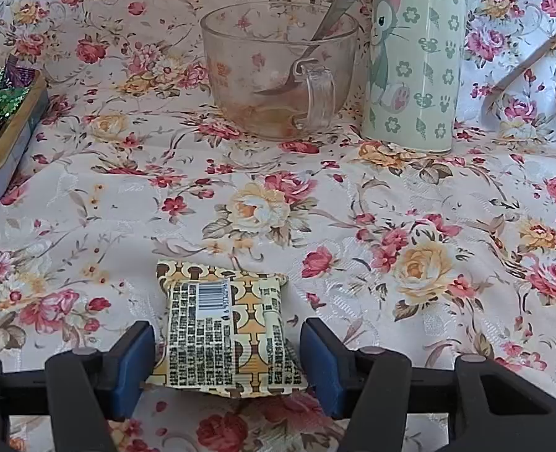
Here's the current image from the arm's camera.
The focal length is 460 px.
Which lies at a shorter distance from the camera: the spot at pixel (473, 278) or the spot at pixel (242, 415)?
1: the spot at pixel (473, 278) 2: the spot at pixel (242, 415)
2
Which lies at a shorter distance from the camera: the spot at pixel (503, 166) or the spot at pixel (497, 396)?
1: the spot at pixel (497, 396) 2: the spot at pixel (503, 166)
1
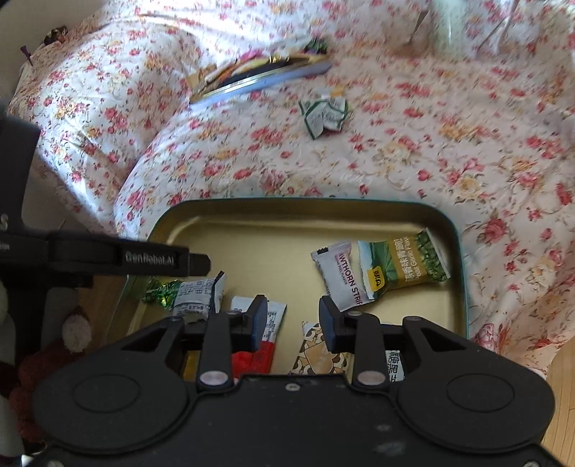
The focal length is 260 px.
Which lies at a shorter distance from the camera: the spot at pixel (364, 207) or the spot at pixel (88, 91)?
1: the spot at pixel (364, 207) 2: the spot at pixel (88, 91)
1
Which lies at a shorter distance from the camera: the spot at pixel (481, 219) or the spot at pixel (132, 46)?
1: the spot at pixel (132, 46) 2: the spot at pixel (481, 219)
2
